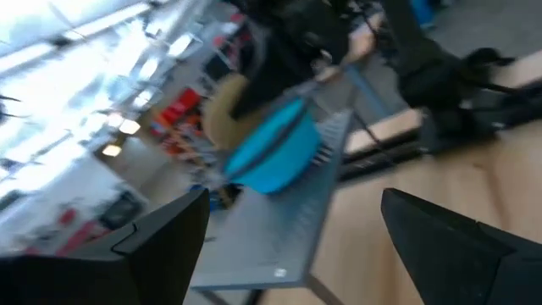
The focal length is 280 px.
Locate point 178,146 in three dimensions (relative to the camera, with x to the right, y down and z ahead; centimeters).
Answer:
(-111.2, -10.3, 320.5)

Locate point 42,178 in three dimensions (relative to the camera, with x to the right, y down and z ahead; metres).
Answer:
(-3.473, 0.353, 4.083)

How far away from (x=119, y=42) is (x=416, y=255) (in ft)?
17.13

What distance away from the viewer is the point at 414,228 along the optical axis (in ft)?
0.28

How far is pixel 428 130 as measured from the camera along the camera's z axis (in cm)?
49.4

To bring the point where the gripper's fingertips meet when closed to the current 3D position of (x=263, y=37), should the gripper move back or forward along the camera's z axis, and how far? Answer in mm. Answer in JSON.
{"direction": "forward", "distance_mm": 122}

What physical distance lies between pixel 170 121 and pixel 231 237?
272.3cm

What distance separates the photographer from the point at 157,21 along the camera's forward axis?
14.725ft

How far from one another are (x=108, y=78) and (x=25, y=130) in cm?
134.6

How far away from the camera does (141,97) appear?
461.1 cm

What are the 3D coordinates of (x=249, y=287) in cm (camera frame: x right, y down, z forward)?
(-2.8, 15.4, 31.6)

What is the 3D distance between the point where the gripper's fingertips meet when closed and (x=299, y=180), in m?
0.30

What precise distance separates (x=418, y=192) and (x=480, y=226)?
0.41 meters

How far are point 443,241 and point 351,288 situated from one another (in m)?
0.37

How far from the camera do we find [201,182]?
134.98 inches

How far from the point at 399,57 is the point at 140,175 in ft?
16.31

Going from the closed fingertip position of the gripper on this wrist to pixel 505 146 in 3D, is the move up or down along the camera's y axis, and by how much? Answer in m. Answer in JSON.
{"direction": "up", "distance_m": 0.030}

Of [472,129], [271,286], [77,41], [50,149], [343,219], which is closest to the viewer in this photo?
[271,286]

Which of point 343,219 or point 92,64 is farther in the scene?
point 92,64

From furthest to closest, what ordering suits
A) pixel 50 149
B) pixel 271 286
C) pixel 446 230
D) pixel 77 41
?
1. pixel 50 149
2. pixel 77 41
3. pixel 271 286
4. pixel 446 230

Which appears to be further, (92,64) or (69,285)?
(92,64)

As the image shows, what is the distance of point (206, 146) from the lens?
295.4 centimetres

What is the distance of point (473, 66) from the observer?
515 mm

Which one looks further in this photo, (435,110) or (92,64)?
(92,64)

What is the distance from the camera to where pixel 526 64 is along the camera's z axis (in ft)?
1.55

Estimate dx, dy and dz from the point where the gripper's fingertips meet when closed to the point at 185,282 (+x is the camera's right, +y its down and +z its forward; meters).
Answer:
(-0.037, 0.021, -0.025)

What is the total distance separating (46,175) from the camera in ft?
13.47
